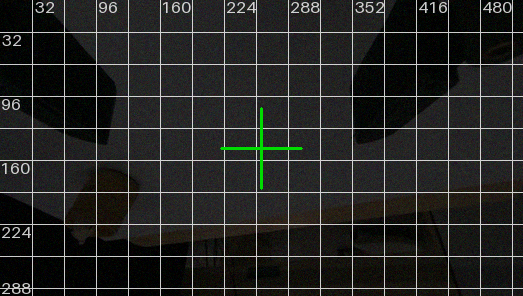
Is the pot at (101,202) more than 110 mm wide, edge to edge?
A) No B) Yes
A

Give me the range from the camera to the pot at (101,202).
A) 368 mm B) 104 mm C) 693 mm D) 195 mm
A

